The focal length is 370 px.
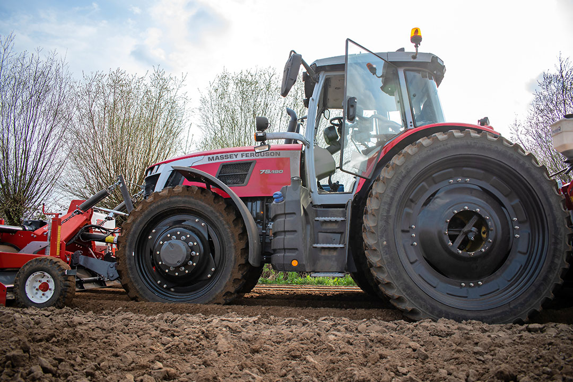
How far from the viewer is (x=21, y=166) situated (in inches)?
422

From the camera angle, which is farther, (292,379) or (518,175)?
(518,175)

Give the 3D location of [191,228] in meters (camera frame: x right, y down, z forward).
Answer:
(-0.92, 0.36, 3.54)

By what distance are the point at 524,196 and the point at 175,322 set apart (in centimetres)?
273

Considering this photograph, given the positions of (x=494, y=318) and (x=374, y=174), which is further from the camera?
(x=374, y=174)

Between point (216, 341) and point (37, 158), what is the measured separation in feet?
37.0

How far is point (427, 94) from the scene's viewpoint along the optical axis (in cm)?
365

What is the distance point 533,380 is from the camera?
160cm

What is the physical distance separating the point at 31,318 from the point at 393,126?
3307 millimetres

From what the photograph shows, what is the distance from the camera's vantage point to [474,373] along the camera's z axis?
165cm

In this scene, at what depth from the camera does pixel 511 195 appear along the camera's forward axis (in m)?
2.85

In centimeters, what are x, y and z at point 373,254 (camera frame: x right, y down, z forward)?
(65, 47, 275)

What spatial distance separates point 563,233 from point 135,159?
10999 millimetres

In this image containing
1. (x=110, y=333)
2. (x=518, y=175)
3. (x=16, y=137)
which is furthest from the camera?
(x=16, y=137)

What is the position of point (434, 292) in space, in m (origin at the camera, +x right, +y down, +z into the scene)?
(1.10, 0.76, 2.74)

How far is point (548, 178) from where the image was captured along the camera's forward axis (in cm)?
271

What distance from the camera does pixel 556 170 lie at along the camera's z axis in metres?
10.4

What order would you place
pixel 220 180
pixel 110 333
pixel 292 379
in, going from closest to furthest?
pixel 292 379 → pixel 110 333 → pixel 220 180

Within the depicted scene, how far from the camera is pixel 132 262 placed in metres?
3.58

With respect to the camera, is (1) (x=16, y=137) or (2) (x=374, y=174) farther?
(1) (x=16, y=137)

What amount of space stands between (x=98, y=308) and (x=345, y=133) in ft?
9.42

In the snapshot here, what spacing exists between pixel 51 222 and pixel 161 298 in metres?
1.69

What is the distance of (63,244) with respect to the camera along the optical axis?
4.21 meters
